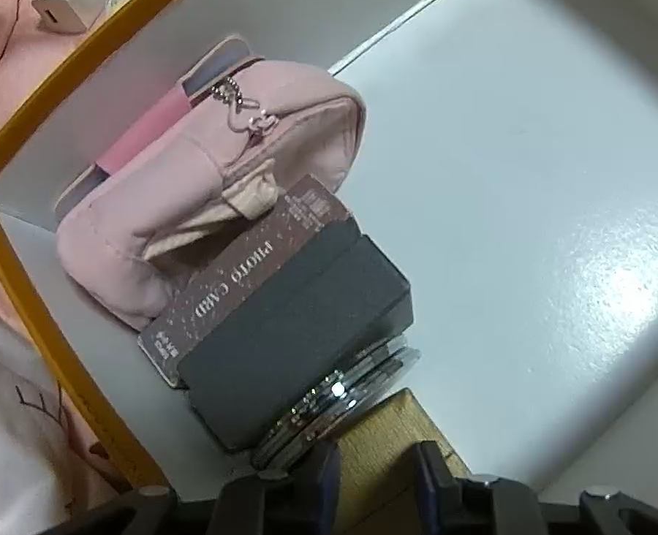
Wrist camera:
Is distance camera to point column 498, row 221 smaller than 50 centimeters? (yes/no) Yes.
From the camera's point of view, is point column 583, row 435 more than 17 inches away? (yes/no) No.
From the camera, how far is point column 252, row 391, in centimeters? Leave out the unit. 16.5
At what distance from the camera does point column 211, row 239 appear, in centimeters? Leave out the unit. 19.0
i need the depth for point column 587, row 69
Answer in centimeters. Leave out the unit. 24.5
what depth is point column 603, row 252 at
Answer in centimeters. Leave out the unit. 22.6
